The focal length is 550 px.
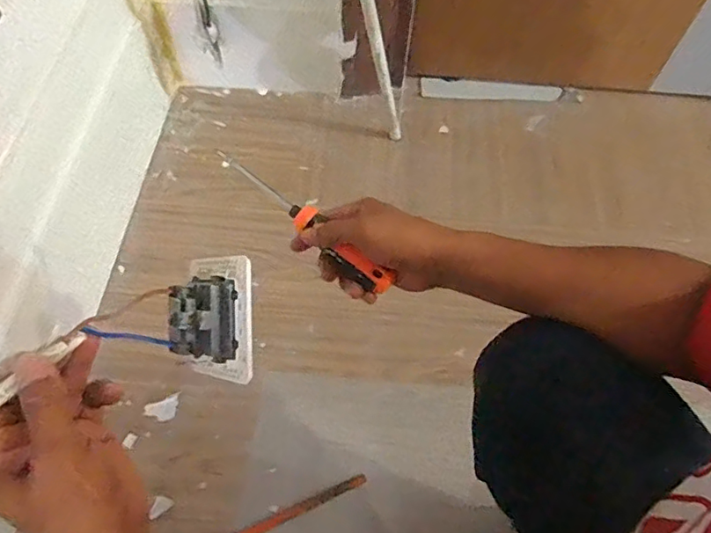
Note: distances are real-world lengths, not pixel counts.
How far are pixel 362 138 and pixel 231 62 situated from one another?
284 millimetres

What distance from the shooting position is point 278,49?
1.011 m

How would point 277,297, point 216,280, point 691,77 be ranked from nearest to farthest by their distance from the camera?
1. point 216,280
2. point 277,297
3. point 691,77

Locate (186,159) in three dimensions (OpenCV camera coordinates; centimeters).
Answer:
(-30.7, -19.5, 100.5)

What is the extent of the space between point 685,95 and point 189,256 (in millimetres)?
1002

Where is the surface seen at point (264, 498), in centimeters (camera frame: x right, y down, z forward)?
(-12.1, 30.7, 73.2)

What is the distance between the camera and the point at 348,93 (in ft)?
3.508

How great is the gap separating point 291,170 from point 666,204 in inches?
26.72

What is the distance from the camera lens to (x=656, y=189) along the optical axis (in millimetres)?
1011

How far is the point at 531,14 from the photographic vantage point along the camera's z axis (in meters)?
1.034

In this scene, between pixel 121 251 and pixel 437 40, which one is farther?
pixel 437 40

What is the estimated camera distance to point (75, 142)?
0.801 metres

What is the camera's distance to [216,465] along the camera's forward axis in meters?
0.753

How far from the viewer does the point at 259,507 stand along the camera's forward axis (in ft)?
2.383

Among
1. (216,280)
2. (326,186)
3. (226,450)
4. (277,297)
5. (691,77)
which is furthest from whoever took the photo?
(691,77)

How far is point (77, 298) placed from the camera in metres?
0.777

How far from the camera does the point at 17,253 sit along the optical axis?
662 millimetres

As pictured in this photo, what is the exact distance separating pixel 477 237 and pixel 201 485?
52.0 centimetres

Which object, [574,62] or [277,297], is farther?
[574,62]

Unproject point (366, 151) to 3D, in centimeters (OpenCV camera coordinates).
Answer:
(2.0, -21.3, 102.3)

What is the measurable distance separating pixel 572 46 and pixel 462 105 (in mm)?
242

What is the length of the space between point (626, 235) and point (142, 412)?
2.726ft

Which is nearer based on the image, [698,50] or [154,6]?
[154,6]
